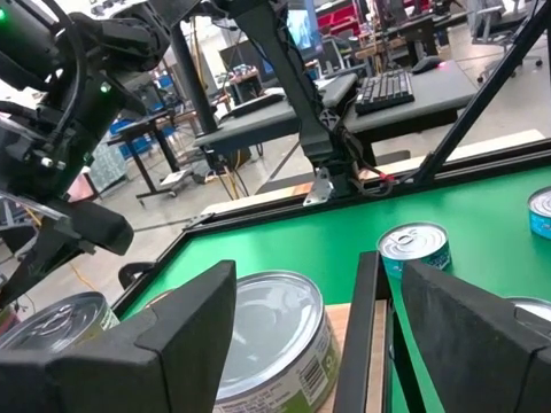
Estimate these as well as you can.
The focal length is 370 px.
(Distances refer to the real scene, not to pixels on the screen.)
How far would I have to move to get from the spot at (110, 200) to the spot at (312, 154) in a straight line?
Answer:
The distance is about 553.9 cm.
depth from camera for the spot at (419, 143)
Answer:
Around 192.9 cm.
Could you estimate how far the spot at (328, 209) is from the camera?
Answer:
Roughly 69.8 cm from the viewpoint.
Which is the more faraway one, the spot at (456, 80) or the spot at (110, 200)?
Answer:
The more distant is the spot at (110, 200).
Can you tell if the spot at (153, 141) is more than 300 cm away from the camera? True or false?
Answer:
true
